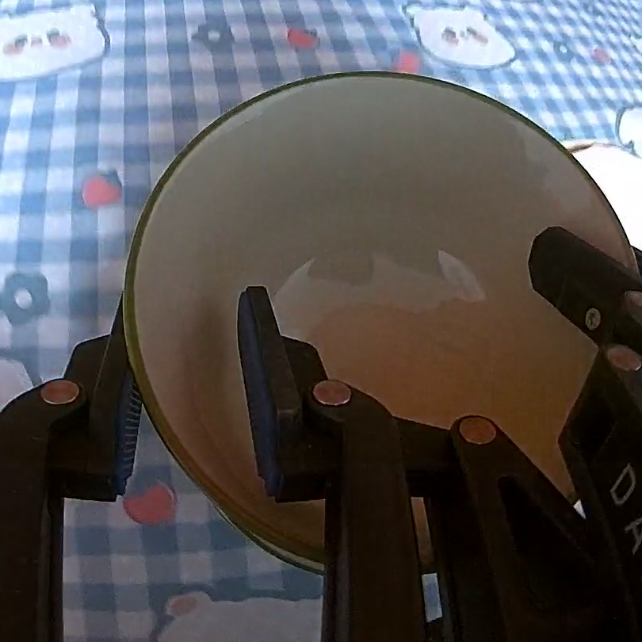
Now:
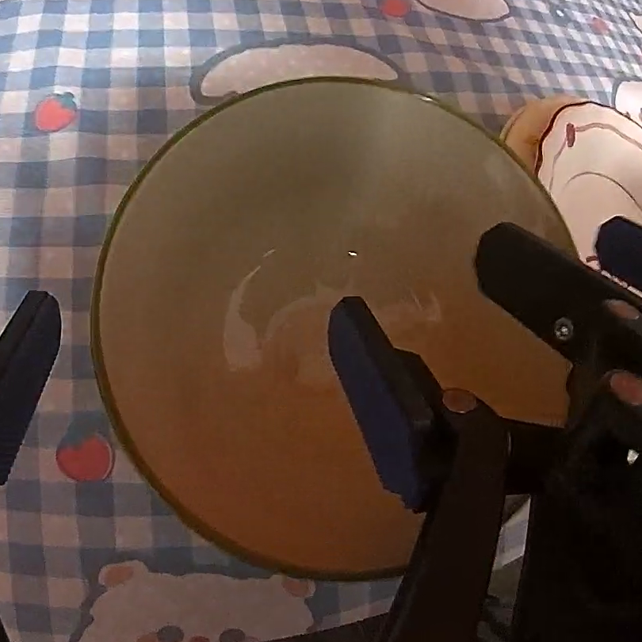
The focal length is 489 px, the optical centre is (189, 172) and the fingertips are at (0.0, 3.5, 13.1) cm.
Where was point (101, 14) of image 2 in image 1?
[136, 89]
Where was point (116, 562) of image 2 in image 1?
[181, 593]
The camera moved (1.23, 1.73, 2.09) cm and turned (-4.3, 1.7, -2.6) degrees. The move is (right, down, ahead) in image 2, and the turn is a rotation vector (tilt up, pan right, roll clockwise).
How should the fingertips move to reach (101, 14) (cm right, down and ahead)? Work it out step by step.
Same point in image 1: (136, 89)
Lens distortion: too large to triangulate
Estimated depth ≈ 27.6 cm
Right of the camera ≈ -5.2 cm
Down from the camera ≈ -9.4 cm
Offset = (right, down, depth) - fingertips = (-5.2, -9.4, 27.6) - (0.0, 3.5, 13.1) = (-5.2, -12.9, 14.5) cm
Would closing now pinch that exact spot? no
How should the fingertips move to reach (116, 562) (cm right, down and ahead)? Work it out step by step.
Same point in image 1: (181, 593)
Lens distortion: too large to triangulate
Estimated depth ≈ 14.4 cm
Right of the camera ≈ -2.9 cm
Down from the camera ≈ 15.2 cm
Offset = (right, down, depth) - fingertips = (-2.9, 15.2, 14.4) - (0.0, 3.5, 13.1) = (-2.9, 11.7, 1.3) cm
Would closing now pinch that exact spot? no
